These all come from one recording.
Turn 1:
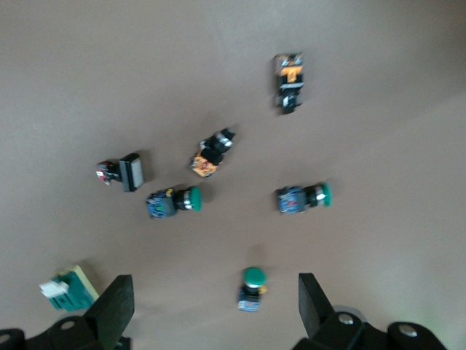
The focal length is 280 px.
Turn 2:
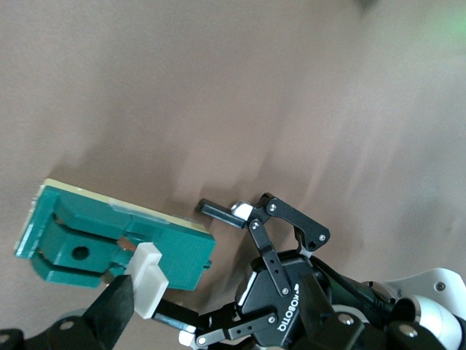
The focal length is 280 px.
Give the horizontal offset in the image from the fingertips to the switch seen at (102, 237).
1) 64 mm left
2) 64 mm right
1) 64 mm left
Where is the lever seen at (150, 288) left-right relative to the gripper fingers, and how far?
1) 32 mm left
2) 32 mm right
1) 32 mm left
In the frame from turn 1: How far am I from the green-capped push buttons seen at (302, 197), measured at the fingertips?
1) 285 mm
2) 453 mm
1) 285 mm
